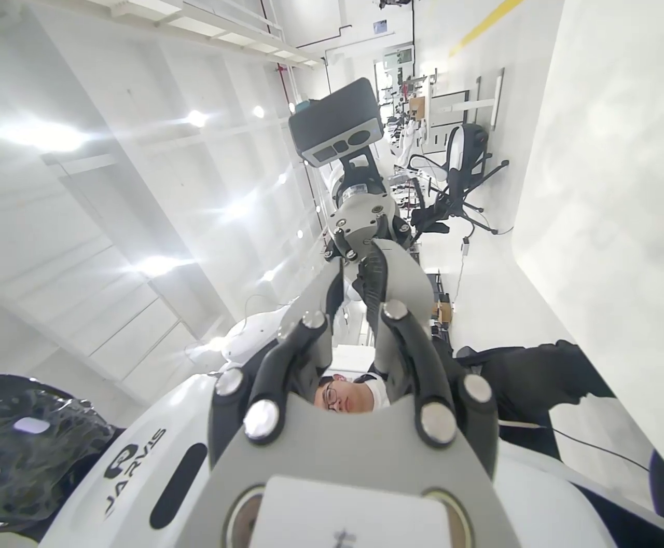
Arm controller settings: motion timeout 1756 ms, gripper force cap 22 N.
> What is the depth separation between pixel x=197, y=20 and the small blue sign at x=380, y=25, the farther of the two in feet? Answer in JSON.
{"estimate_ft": 4.6}
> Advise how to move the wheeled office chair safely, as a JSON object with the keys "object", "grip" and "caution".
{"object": "office chair", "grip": "hold the backrest and push gently", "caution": "keep the wheels clear of cables on the floor"}
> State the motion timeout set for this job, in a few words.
1756 ms
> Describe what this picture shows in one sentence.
A wrist camera looks past a grey and black robotic gripper into a bright white workshop turned on its side, with a person wearing glasses partly hidden behind the gripper, a black office chair and a white robot body marked JARVIS.
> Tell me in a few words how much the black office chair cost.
Can't tell from a photo.
